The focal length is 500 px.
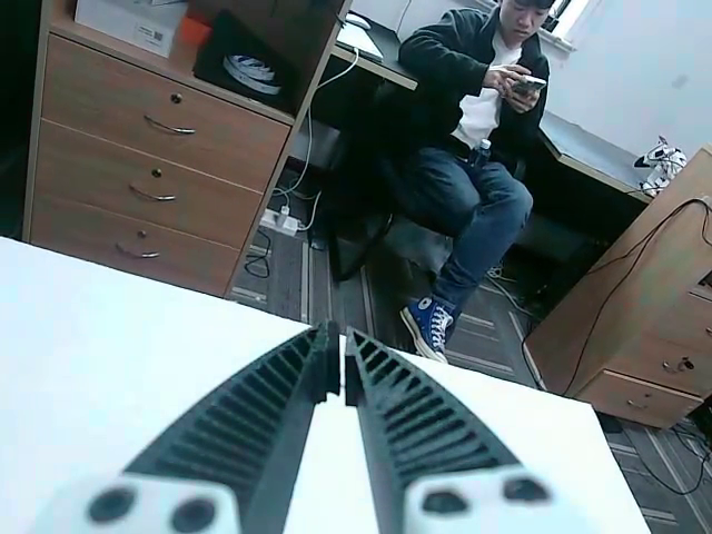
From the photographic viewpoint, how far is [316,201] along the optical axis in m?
2.059

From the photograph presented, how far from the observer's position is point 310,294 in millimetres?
1658

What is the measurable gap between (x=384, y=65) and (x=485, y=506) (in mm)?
1559

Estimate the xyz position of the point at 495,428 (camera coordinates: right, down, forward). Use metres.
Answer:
(0.127, 0.158, 0.492)

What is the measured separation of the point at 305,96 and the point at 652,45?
1588mm

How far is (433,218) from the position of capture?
1.531 metres

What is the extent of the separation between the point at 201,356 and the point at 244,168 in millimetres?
866

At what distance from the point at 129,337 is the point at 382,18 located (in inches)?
72.90

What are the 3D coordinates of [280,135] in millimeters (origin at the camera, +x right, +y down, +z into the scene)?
(-196, -305, 1159)

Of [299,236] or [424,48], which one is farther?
[299,236]

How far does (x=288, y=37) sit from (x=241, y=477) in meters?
1.233

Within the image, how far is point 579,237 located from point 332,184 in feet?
3.638

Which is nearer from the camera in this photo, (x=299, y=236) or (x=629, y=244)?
(x=629, y=244)

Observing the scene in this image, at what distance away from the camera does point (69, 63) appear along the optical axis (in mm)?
1032

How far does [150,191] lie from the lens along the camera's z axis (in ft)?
4.021

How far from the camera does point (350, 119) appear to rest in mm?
1935

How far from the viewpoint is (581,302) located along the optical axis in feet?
5.576

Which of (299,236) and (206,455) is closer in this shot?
(206,455)

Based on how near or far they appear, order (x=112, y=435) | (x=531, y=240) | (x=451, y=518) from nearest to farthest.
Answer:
(x=451, y=518) < (x=112, y=435) < (x=531, y=240)

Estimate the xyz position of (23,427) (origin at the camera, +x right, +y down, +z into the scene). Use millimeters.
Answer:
(-210, 98, 307)

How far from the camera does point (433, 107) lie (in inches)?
61.07

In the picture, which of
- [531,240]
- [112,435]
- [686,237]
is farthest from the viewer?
[531,240]

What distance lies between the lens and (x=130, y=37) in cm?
107.4
